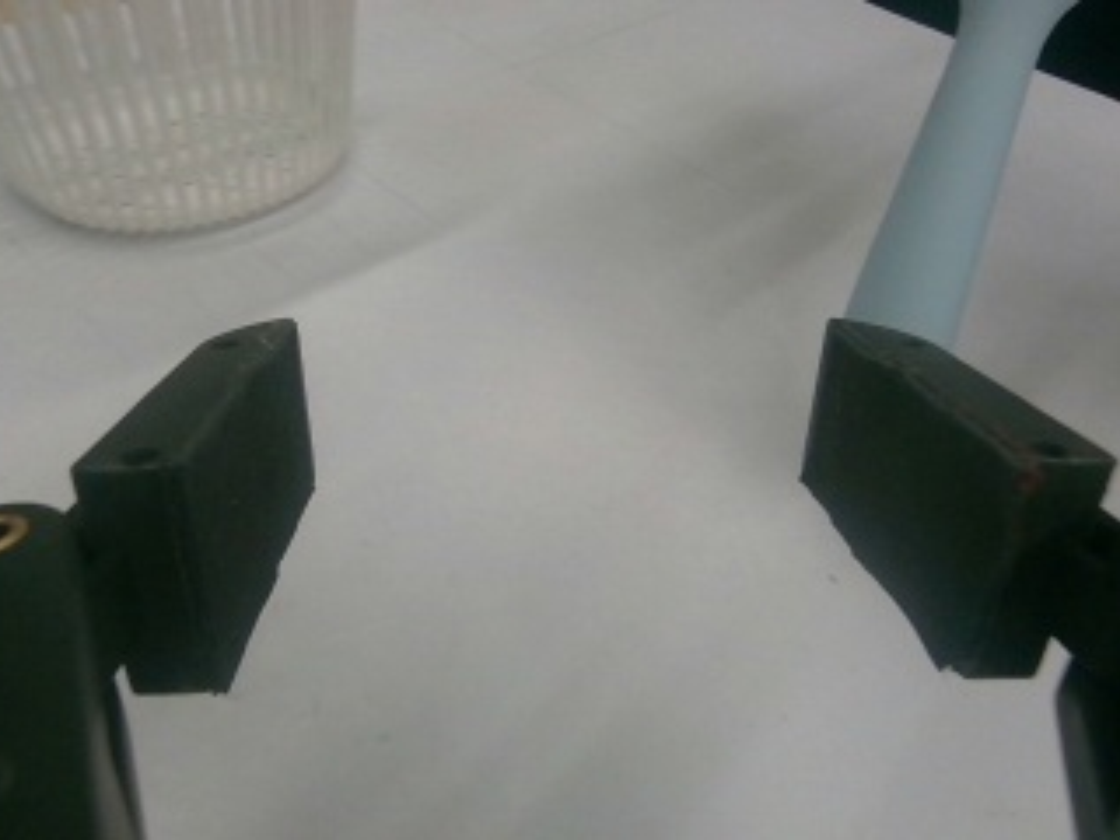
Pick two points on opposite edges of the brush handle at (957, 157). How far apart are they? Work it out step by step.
Real span: about 2.3 cm
Edge pixels: (918, 143), (1003, 174)
Span in the image = sqrt((1003 - 918)^2 + (174 - 143)^2) = 90 px
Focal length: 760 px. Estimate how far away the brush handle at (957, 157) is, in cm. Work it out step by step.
Depth = focal length * real span / span in the image = 760 * 2.3 / 90 = 19.4 cm
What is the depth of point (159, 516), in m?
0.07
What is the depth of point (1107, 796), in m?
0.07
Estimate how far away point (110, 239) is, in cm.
25.5
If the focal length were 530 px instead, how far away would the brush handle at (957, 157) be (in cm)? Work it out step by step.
Depth = focal length * real span / span in the image = 530 * 2.3 / 90 = 13.5 cm
